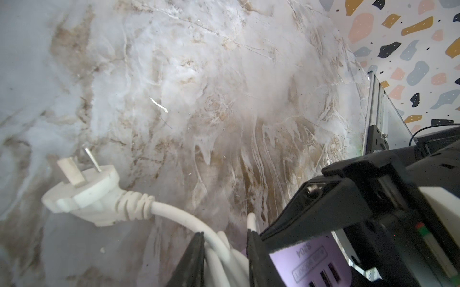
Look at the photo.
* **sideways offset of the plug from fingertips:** 0.071 m left
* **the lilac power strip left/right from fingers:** 0.056 m right
